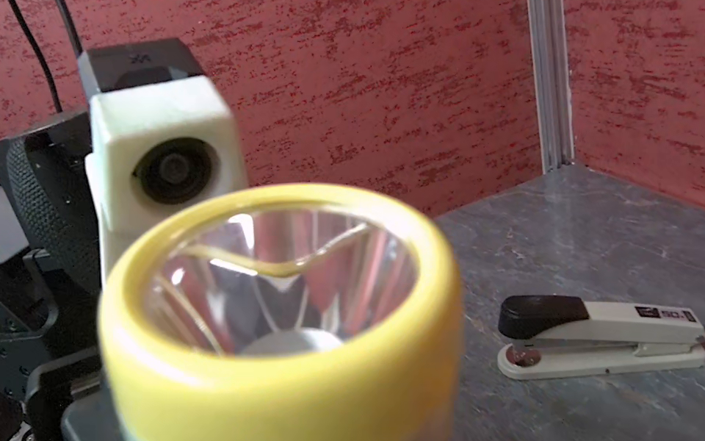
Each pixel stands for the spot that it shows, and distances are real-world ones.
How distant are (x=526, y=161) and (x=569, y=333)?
1.524ft

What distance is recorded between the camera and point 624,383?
1.351 ft

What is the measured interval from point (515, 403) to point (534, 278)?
171 millimetres

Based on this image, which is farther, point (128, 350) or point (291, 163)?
point (291, 163)

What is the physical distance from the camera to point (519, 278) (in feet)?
1.83

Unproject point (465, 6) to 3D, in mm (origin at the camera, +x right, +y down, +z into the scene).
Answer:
(160, -288, 713)

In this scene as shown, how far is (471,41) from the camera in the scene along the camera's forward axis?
2.404 feet

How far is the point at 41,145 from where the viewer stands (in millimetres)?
166

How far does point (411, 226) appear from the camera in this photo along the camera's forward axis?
64 millimetres

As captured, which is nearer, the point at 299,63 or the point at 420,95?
the point at 299,63

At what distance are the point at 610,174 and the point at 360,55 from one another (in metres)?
0.40

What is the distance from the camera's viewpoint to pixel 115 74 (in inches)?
4.49

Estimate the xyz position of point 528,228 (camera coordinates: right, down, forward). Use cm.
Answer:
(21.9, 0.7, 64.4)

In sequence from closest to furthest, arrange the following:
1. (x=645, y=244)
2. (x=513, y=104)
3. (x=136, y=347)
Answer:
1. (x=136, y=347)
2. (x=645, y=244)
3. (x=513, y=104)

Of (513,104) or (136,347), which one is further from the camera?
(513,104)

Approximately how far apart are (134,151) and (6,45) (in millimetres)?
592

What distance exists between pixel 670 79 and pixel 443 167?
0.30 m

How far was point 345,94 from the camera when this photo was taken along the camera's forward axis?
696mm

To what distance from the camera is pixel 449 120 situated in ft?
2.50

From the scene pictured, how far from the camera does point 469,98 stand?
762 millimetres

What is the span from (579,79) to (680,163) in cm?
18.1

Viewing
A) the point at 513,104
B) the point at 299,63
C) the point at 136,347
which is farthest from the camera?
the point at 513,104

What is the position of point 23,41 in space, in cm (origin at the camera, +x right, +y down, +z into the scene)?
(-39.0, -19.8, 54.8)
